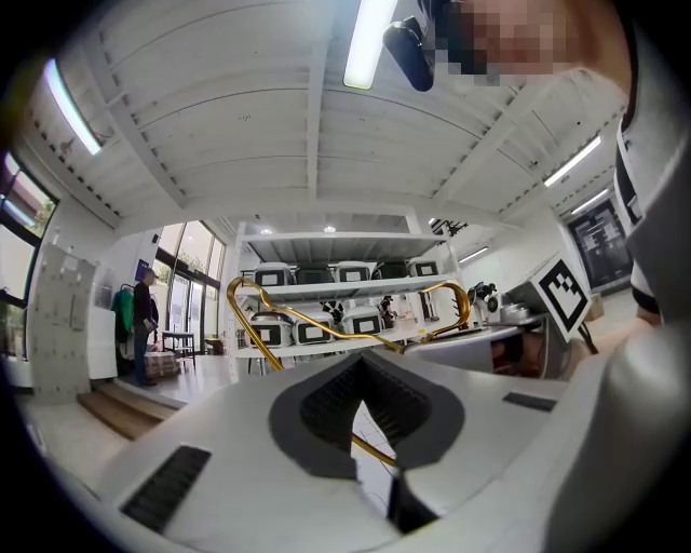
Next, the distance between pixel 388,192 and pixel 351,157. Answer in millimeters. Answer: Roughly 823 millimeters in a straight line.
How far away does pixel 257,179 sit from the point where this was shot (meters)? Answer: 1.648 meters or so.
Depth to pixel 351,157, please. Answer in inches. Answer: About 62.8 inches.
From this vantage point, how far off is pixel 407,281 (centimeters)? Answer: The depth is 127.7 centimeters.
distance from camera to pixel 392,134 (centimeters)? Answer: Depth: 135.1 centimeters.
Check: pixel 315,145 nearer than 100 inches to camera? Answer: yes
